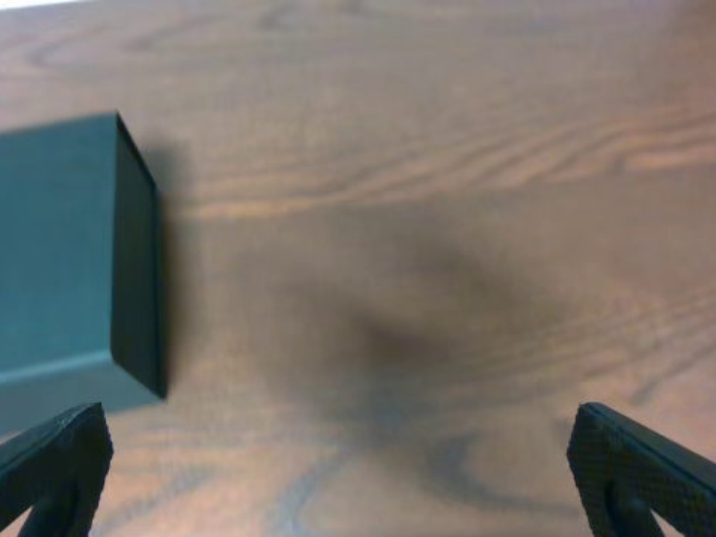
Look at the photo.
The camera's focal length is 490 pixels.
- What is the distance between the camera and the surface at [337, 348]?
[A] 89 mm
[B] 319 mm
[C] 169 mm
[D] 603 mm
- B
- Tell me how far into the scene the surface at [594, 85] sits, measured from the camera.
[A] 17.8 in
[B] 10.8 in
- A
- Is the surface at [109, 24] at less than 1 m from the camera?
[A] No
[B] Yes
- B
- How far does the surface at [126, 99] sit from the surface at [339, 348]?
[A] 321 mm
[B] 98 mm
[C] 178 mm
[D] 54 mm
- A
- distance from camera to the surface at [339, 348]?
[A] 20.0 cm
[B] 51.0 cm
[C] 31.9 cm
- C
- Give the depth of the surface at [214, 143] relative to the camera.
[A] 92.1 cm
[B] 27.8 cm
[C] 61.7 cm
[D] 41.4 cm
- D
